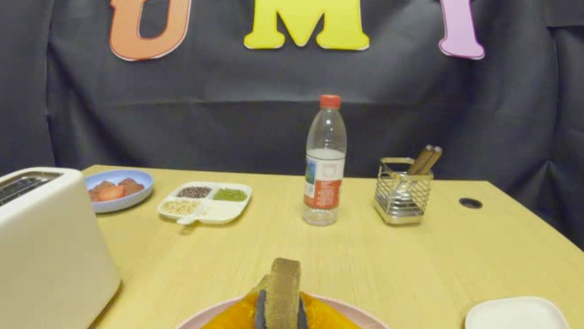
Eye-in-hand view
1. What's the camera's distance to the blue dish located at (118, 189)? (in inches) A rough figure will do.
Approx. 20 in
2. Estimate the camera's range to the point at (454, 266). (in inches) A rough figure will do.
Approx. 14 in
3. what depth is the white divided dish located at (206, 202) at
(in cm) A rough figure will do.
Approx. 51 cm
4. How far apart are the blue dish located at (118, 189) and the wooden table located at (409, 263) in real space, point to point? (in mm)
Approx. 556 mm
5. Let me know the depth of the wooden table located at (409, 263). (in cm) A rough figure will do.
Approx. 37 cm
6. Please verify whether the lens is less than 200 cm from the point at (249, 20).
Yep
